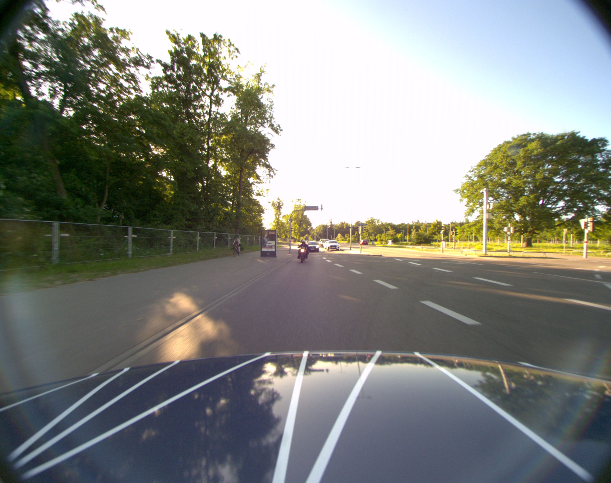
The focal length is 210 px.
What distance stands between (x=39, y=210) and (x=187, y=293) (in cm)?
1066

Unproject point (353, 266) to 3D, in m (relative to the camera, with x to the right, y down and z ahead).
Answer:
(2.89, 1.37, 13.12)

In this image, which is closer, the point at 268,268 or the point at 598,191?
the point at 268,268

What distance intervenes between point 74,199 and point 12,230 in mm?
5777

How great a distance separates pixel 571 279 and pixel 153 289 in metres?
15.4

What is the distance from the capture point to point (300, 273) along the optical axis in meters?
10.8

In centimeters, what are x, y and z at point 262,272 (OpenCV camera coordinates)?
(-222, 147, 1090)

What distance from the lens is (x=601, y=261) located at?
635 inches

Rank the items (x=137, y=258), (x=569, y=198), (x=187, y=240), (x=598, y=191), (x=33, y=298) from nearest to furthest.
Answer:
1. (x=33, y=298)
2. (x=137, y=258)
3. (x=187, y=240)
4. (x=598, y=191)
5. (x=569, y=198)

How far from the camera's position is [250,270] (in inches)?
452

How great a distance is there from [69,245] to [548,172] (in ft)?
172

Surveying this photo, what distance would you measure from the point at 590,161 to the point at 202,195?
52.2m

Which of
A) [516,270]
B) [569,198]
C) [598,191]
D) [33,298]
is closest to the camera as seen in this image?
[33,298]

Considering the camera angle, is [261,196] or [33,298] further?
[261,196]

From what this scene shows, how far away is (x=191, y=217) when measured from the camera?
2171 centimetres

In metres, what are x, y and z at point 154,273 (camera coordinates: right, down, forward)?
(-6.81, 1.33, 9.60)

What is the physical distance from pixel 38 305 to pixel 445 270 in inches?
571

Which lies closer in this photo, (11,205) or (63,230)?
(11,205)

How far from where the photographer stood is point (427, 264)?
13.5m

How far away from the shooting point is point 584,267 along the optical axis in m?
11.7

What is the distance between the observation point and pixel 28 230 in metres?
9.58

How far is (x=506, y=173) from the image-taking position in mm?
36520

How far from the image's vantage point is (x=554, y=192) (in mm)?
33283
